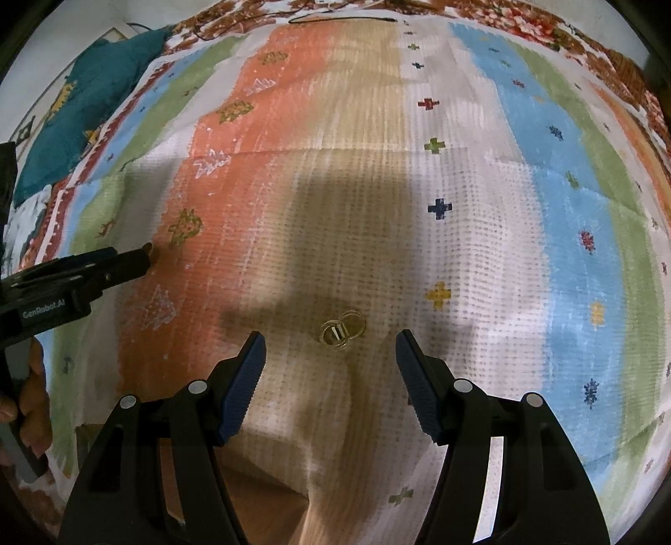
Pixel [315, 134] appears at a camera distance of 19 centimeters.
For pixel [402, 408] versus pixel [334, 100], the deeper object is pixel [334, 100].
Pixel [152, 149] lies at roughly 22 centimeters from the camera.
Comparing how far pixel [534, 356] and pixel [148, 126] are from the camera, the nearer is pixel [534, 356].
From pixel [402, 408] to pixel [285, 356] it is 7 centimeters.
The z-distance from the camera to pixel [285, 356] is 14 centimeters.
